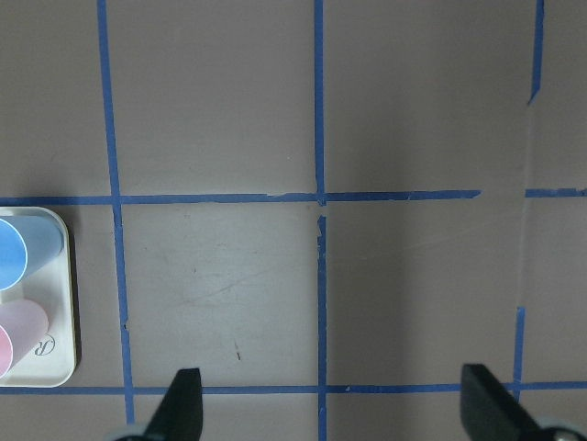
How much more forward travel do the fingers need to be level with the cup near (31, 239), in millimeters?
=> About 282 millimeters
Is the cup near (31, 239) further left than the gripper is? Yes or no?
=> Yes
